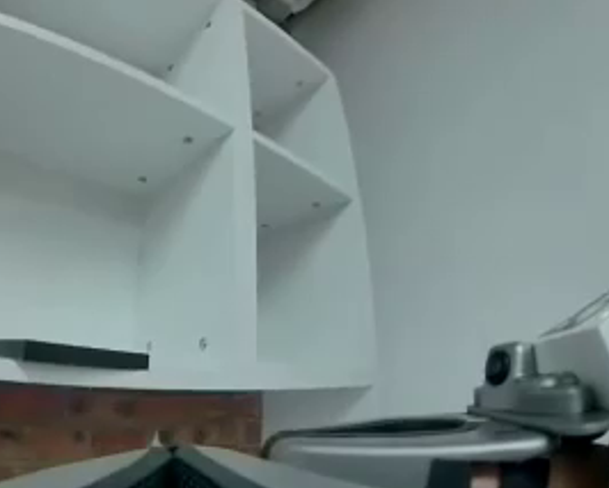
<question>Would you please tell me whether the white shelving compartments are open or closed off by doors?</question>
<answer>Open, with no doors</answer>
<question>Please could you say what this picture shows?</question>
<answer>The picture shows a mostly empty white wall shelving unit above a brick-patterned surface, with some silvery-grey equipment at the lower right.</answer>
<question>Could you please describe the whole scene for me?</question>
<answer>A white shelving unit with several open compartments is mounted against a pale wall, with a dark flat object lying on its lower left shelf. Below the unit is a section of reddish-brown brick-patterned surface. Silvery-grey equipment with a rounded knob-like part is at the lower right, and the tips of what looks like a gripper show at the bottom edge.</answer>
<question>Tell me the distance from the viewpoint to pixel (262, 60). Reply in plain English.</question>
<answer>From the viewpoint of this photo, pixel (262, 60) is 69.8 centimeters away.</answer>
